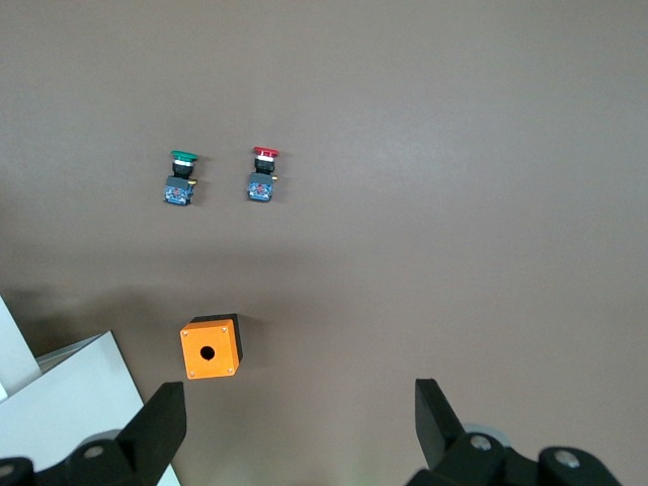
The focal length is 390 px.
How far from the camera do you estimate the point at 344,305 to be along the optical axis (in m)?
0.635

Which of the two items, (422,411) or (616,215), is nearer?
(422,411)

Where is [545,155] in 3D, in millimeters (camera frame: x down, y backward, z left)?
(-138, -601, -338)

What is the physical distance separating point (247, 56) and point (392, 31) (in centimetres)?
21.8

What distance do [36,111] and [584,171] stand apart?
0.850 m

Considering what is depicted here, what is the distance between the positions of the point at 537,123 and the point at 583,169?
0.344ft

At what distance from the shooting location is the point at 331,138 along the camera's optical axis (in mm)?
599

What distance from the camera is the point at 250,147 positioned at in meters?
0.602

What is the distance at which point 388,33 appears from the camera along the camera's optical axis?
57.7 cm

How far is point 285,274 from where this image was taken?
2.063 feet

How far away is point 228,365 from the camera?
0.583 metres

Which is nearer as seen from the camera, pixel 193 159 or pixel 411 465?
pixel 193 159

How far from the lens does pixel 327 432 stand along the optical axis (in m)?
0.666

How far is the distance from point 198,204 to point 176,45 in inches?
9.37

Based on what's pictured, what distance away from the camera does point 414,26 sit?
1.888 ft

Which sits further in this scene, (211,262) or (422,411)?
(211,262)

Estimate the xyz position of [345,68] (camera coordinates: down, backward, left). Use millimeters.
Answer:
(-264, -584, -29)

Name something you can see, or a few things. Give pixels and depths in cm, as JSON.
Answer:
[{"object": "table", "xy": [301, 426], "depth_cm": 66.5}, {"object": "red button", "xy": [263, 172], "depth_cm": 59.2}]
